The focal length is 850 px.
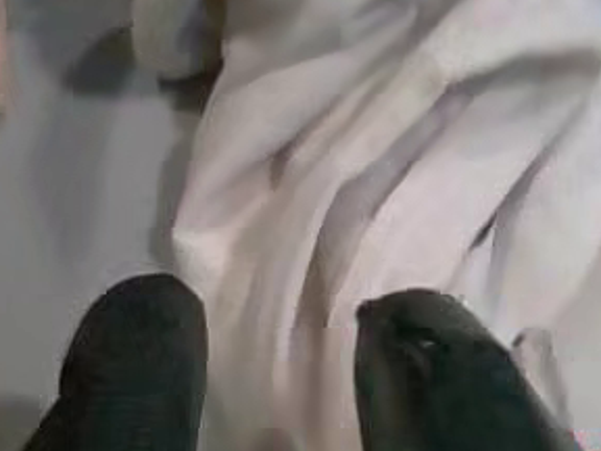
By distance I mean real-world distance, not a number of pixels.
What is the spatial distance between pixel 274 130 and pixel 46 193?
5.2cm

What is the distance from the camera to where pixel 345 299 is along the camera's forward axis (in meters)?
0.15

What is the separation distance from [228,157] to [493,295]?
0.06 metres

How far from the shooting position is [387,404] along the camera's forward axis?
0.09 metres

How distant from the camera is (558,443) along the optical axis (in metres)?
0.07

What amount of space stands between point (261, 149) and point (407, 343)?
9.2cm

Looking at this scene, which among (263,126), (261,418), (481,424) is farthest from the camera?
(263,126)

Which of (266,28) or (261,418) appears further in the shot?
(266,28)

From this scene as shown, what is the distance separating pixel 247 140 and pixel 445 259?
0.05 metres

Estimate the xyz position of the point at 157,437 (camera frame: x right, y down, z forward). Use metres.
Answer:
(-0.012, 0.018, 0.070)

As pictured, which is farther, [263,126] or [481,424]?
[263,126]

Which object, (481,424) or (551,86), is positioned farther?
(551,86)

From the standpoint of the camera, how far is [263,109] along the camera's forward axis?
0.18 m

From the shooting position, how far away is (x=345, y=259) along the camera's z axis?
15.2 centimetres

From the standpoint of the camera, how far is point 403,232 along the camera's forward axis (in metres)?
0.16

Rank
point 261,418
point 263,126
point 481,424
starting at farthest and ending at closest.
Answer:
point 263,126 → point 261,418 → point 481,424

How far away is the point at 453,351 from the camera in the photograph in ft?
0.28

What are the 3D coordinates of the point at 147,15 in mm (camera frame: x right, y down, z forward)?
(-35, -47, 192)

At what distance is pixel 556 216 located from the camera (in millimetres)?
164

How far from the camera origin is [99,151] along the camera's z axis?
0.627 feet

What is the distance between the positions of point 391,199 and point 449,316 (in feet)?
0.22

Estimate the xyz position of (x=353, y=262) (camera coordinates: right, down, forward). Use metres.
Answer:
(0.009, 0.007, 0.151)

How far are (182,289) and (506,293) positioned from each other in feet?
0.22
